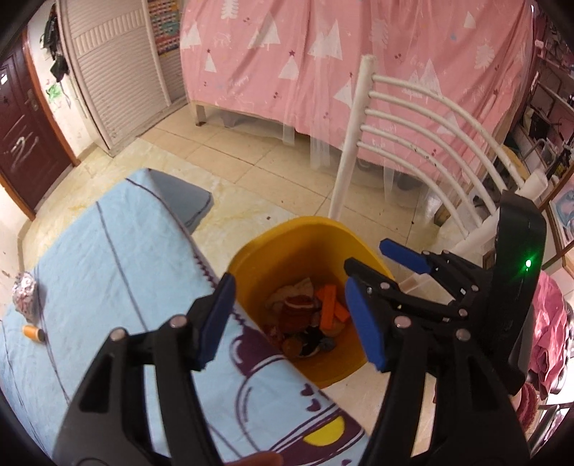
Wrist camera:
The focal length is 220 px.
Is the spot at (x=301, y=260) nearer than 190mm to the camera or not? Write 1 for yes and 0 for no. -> 0
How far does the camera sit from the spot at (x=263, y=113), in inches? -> 47.3in
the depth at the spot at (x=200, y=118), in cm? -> 158.9cm
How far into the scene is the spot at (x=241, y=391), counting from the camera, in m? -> 0.120m
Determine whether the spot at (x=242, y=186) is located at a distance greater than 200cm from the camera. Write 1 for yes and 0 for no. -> 0
